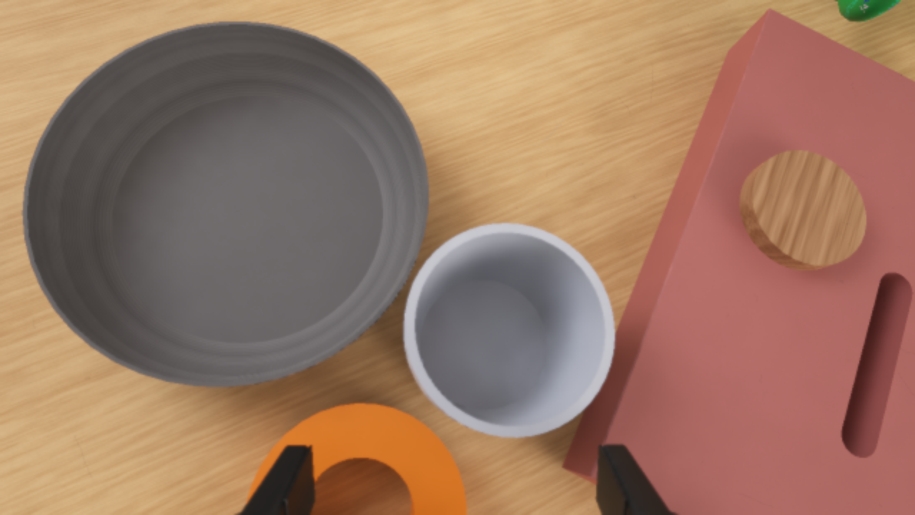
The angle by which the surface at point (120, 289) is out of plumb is 56 deg.
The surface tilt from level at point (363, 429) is 0 deg.
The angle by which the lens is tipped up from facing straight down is 16 deg.
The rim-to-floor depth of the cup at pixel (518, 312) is 0.042 m.
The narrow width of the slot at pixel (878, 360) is 0.012 m.
